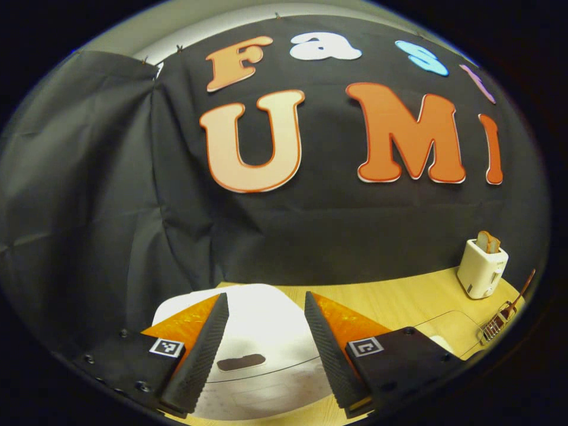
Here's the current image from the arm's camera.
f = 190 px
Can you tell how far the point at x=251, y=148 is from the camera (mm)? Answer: 499
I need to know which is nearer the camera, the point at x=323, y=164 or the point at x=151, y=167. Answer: point at x=323, y=164
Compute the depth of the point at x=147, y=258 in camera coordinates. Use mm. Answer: 501
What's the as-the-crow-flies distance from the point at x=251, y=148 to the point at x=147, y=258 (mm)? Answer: 529
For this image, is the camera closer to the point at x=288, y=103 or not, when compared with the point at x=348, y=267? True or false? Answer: True.
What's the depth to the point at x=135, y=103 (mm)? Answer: 487
